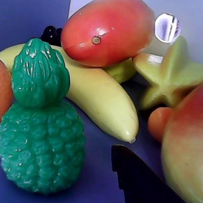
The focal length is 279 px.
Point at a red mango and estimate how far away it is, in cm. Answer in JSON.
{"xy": [109, 31], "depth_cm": 20.9}
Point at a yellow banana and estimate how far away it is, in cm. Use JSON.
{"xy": [99, 101], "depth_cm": 20.4}
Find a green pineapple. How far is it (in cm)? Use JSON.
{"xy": [42, 139], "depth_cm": 11.9}
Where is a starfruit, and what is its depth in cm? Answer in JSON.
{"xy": [171, 74], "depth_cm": 20.2}
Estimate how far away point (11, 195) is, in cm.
13.7
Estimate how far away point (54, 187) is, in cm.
12.8
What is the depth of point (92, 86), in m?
0.216
